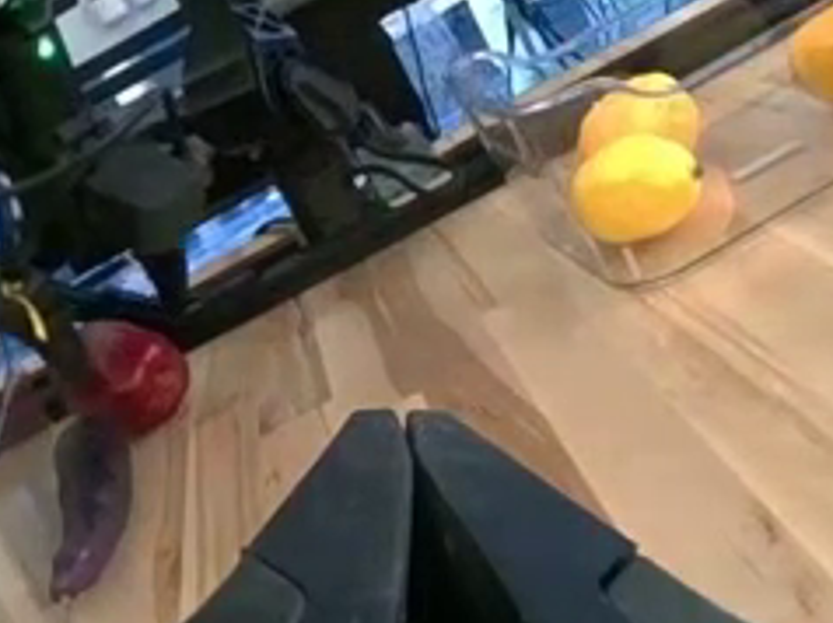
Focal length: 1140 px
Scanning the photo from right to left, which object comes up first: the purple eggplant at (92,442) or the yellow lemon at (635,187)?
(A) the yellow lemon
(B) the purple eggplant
A
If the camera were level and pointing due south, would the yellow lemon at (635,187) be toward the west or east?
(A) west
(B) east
A
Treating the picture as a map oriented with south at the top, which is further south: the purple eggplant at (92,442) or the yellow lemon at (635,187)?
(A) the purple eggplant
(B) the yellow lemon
B
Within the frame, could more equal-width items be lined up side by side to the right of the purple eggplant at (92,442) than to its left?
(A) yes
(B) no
A
